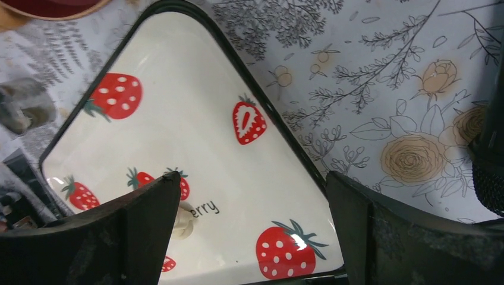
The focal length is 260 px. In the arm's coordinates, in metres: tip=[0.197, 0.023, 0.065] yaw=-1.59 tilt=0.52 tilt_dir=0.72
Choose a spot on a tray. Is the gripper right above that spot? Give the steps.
Tray: at (173, 112)
Spot straight below the gripper: (281, 134)
Gap right in the image ≈ -0.099 m
Gap up in the image ≈ 0.005 m
Image right, in the arm's axes = (cos(yaw), sin(yaw)) = (cos(-1.59), sin(-1.59)) = (-0.019, -1.000)
Image up, in the arm's axes = (-sin(yaw), cos(yaw)) = (1.000, -0.019)
Move = gap right * image right + gap up * image up = -0.099 * (-0.019, -1.000) + 0.005 * (1.000, -0.019) = (0.007, 0.099) m
New position = tip + move = (0.197, 0.023) + (0.007, 0.099) = (0.204, 0.122) m
Length of the move = sqrt(0.007^2 + 0.099^2) = 0.099 m
Lined up (within 0.02 m)? 0.099 >= 0.02, so no
